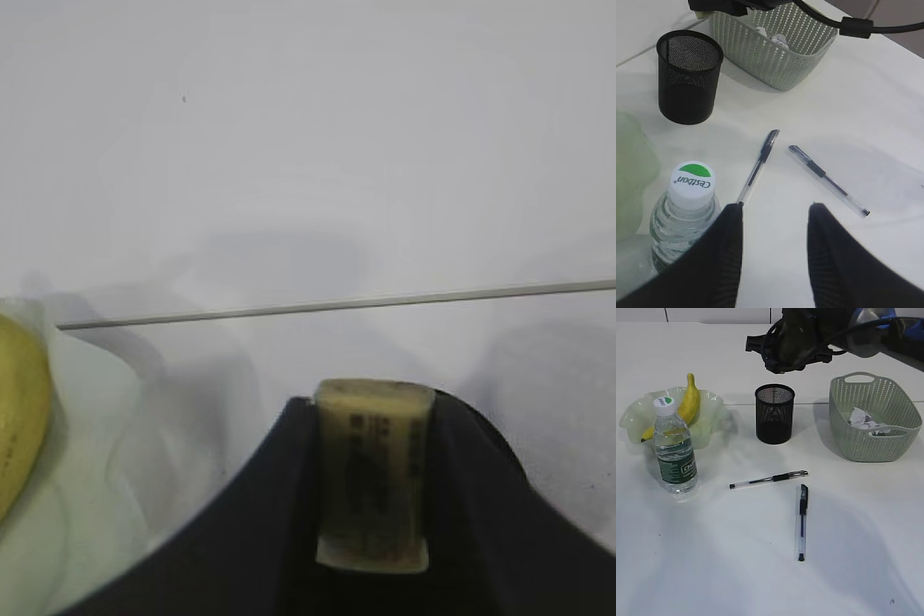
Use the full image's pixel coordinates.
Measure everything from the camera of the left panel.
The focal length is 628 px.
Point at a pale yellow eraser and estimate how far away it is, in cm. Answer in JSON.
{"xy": [374, 475], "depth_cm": 10.7}
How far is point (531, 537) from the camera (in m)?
0.073
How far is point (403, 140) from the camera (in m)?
0.379
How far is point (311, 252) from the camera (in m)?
0.352
